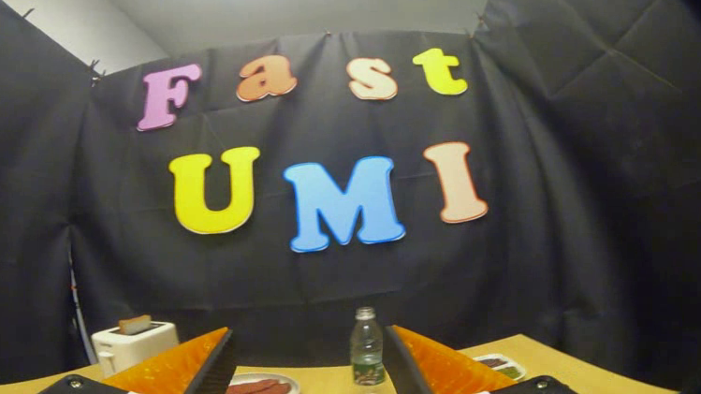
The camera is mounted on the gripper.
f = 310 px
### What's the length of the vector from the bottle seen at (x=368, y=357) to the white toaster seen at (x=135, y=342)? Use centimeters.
around 41.2 centimetres

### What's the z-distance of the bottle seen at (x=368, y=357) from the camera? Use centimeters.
around 44.9 centimetres

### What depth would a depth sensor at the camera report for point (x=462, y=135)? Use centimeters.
around 93.3 centimetres

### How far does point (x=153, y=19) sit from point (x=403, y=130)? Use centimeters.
around 196.9 centimetres

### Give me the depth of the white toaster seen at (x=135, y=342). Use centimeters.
around 38.0 centimetres

